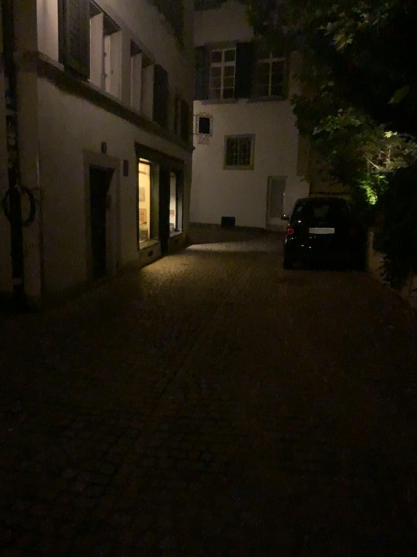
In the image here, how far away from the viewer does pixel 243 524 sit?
2182 millimetres

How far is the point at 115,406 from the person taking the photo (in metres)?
3.34

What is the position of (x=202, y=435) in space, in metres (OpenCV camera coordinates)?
(-0.04, 1.05, 2.99)

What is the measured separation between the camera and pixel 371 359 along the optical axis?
4371 mm

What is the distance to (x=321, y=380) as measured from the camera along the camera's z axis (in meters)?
3.86

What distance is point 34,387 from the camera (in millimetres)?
3580

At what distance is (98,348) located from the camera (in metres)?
4.53

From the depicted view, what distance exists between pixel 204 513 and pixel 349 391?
1.82 meters

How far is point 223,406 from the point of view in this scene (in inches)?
134

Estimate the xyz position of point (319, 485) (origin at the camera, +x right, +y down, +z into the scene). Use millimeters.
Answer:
(594, 1130, 2467)

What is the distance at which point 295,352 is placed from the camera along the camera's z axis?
4.57 metres

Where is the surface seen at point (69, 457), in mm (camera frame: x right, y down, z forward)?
(-802, 1070, 2695)

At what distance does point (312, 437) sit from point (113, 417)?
1339 mm

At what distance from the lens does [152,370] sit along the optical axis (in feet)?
13.3
